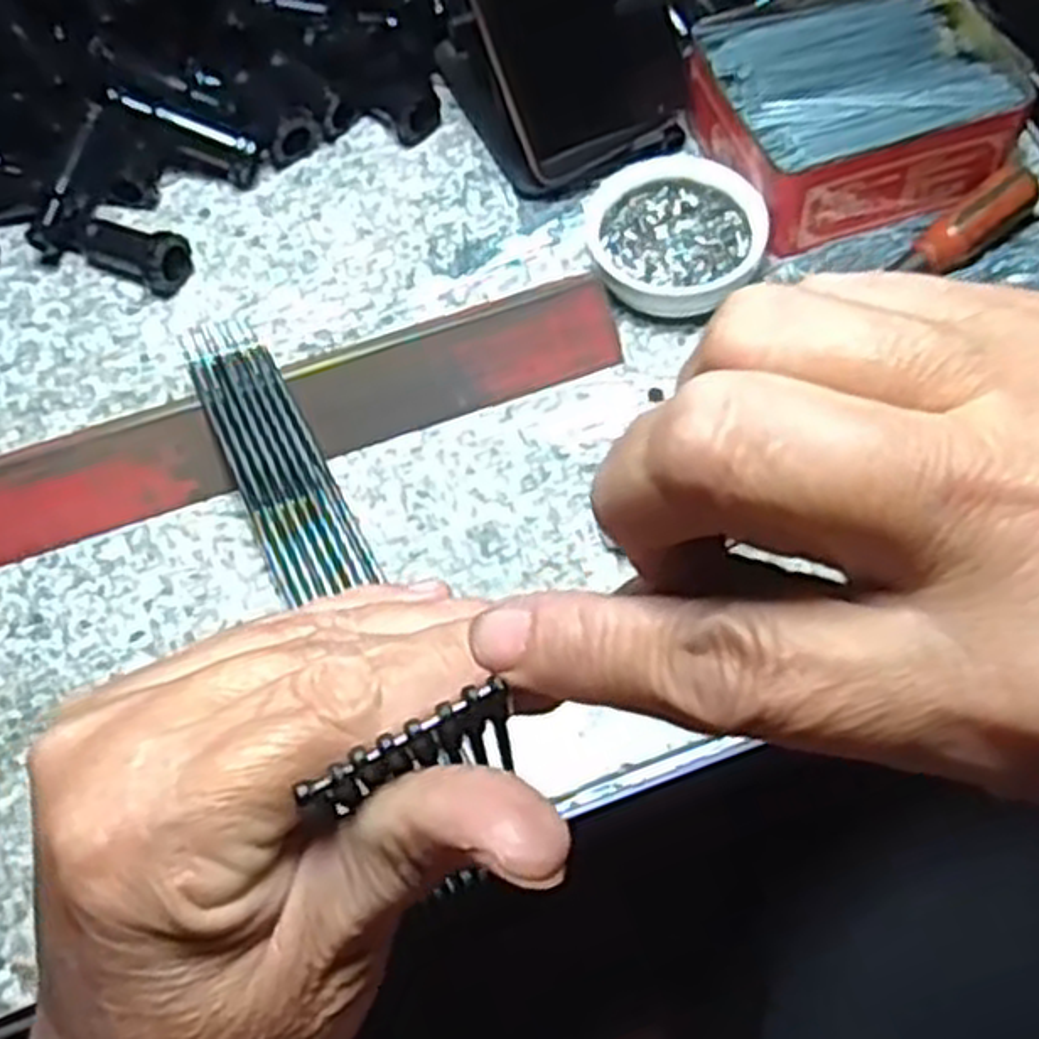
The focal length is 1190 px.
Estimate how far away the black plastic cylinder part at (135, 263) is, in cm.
50.5
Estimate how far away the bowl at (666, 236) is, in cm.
49.5
